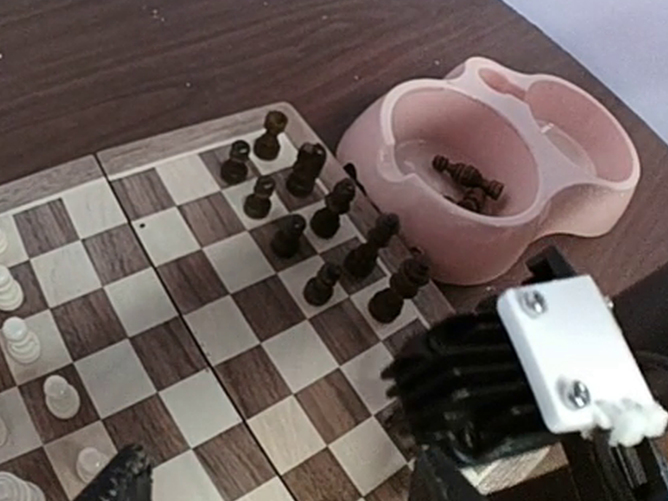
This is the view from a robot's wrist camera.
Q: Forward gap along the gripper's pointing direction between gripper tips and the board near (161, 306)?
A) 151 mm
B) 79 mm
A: A)
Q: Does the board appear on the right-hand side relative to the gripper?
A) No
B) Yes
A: A)
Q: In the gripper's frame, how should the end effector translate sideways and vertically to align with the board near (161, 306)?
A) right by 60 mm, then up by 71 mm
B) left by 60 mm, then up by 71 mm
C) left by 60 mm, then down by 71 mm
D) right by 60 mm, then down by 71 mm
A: C)
